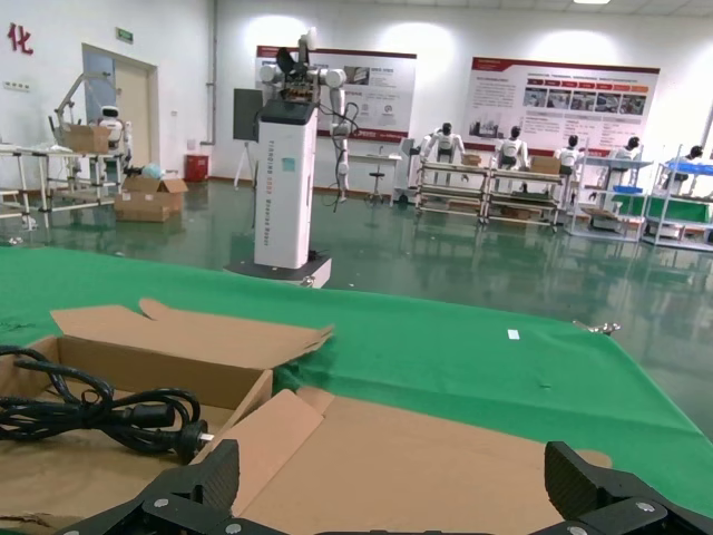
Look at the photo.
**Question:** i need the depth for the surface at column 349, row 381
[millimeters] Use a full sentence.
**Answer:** Looking through the camera, the surface at column 349, row 381 is about 531mm away.

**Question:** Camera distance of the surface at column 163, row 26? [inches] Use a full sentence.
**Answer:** Looking through the camera, the surface at column 163, row 26 is about 233.4in away.

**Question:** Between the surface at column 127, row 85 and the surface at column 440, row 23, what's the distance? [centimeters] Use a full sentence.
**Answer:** A straight line from the surface at column 127, row 85 to the surface at column 440, row 23 would be 433.5cm long.

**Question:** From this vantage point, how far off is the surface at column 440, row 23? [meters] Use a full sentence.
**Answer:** Looking through the camera, the surface at column 440, row 23 is about 6.109m away.

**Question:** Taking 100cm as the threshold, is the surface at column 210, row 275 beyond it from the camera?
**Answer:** no

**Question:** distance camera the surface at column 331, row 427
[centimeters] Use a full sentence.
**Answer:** The camera is separated from the surface at column 331, row 427 by 42.8cm.

